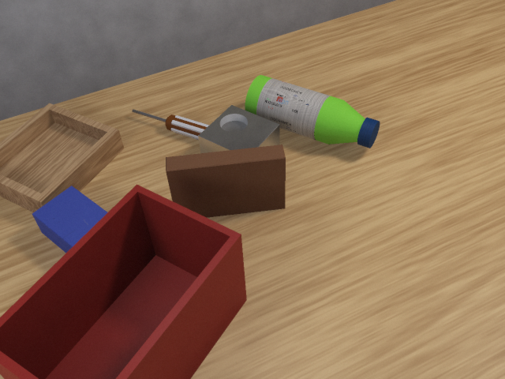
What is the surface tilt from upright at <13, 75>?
0 deg

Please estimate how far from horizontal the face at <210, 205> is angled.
90 deg

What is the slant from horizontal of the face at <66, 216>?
0 deg

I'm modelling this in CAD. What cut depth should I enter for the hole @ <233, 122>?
1 cm

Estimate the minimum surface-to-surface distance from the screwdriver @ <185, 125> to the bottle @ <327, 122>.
4 cm

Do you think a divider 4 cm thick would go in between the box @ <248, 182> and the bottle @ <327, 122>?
yes

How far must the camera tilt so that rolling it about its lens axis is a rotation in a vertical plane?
47 deg

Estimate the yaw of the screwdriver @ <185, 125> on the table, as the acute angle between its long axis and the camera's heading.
62 deg

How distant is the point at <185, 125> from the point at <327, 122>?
16 cm

